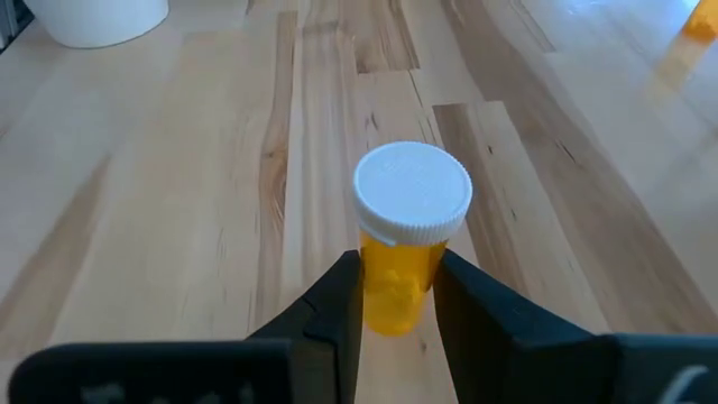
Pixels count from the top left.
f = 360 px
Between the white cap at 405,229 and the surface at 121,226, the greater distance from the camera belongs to the surface at 121,226.
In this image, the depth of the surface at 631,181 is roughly 184 millimeters.
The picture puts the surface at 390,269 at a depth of 92 millimeters.
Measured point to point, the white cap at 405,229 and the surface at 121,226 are 166 millimeters apart.
